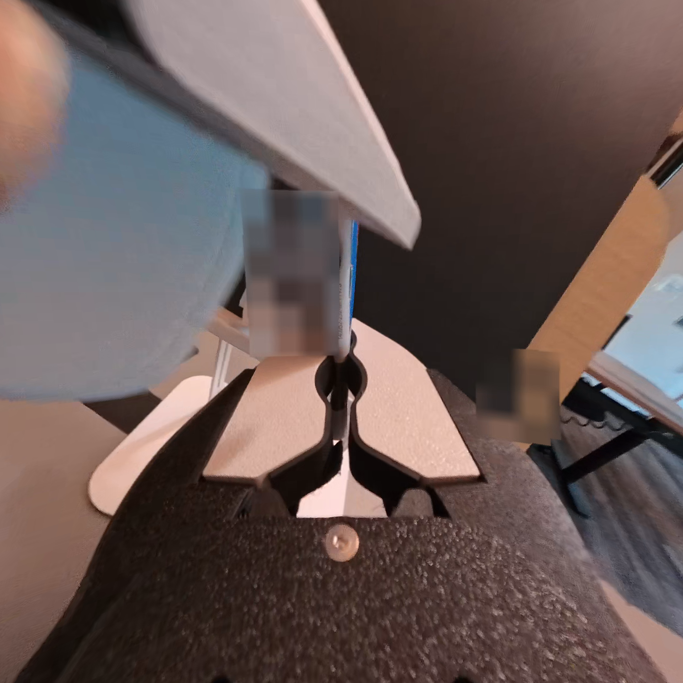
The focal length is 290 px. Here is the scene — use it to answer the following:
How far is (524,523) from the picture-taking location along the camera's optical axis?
5.6 cm

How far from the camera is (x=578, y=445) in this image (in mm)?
2442

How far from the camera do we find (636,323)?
12.148 ft

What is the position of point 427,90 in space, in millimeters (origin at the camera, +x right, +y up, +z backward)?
(56, 163, -186)

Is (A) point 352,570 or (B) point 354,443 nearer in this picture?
(A) point 352,570

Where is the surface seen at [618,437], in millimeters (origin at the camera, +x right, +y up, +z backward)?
(1696, -587, -1755)

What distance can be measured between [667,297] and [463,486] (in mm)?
5254

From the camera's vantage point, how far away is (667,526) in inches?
82.47

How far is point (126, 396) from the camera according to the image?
0.302 m

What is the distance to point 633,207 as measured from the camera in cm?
18.6

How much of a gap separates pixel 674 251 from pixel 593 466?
10.722ft

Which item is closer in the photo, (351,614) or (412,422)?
(351,614)

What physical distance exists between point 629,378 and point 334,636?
7.223 feet

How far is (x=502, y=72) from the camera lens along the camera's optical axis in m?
0.184

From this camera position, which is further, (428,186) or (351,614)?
(428,186)

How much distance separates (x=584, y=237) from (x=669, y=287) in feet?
16.494

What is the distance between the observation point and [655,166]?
0.939 m
